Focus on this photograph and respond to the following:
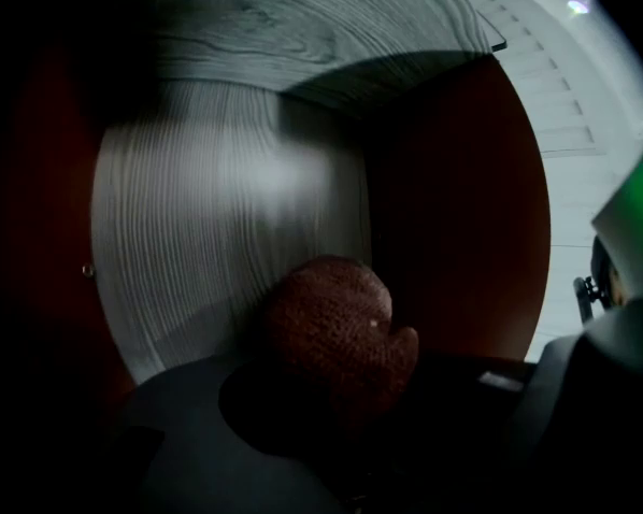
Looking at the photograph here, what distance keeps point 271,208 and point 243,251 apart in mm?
32

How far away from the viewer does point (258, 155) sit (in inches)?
3.49

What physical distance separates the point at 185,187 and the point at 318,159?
0.300 feet

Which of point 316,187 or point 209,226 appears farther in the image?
point 316,187

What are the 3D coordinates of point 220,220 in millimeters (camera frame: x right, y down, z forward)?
(-56, -20, 81)

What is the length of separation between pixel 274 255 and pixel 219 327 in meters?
0.056

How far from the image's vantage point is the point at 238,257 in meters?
0.088

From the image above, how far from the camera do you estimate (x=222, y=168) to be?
0.256ft

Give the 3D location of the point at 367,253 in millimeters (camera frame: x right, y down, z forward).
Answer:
(41, -3, 142)

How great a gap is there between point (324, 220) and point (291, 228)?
1.04 inches

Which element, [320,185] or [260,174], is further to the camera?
[320,185]

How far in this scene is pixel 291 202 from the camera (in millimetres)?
104

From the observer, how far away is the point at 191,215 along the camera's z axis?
7.2 cm

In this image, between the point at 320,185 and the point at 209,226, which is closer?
the point at 209,226

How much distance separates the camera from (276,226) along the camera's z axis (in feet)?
0.327

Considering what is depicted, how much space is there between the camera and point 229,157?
0.260 ft

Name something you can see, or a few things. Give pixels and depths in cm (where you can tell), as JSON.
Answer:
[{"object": "striped grey back panel", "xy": [224, 226], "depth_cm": 8.3}, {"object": "bunched reddish-brown knitted cloth", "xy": [338, 328]}, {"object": "dark red side wall", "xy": [448, 215], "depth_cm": 8.5}]

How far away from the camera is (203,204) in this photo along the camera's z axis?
7.5cm
